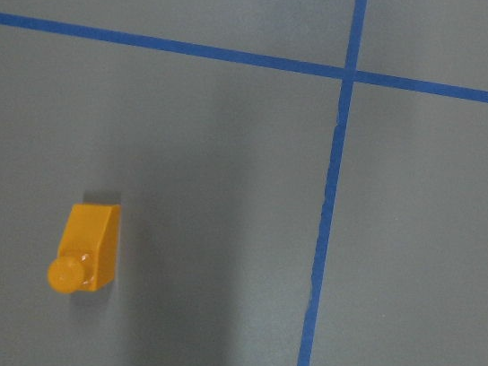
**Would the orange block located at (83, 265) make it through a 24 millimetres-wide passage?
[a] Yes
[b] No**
[b] No

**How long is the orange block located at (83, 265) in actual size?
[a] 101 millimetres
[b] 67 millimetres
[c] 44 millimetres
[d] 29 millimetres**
[b] 67 millimetres

